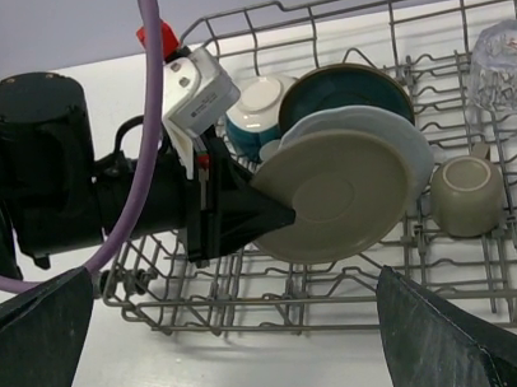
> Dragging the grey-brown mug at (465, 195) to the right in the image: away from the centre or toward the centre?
Away from the centre
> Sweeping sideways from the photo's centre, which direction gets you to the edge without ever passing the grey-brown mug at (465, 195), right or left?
Left
